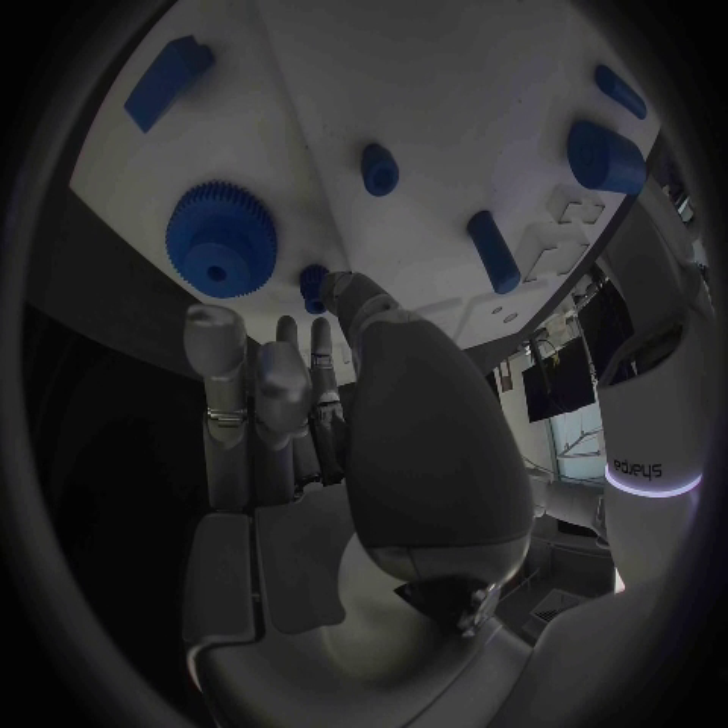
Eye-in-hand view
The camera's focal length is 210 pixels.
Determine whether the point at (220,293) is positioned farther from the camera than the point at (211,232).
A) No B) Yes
B)
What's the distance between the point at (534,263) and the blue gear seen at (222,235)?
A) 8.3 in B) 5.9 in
A)
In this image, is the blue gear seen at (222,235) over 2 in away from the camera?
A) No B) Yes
B)
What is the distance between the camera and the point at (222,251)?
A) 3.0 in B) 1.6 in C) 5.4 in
A)
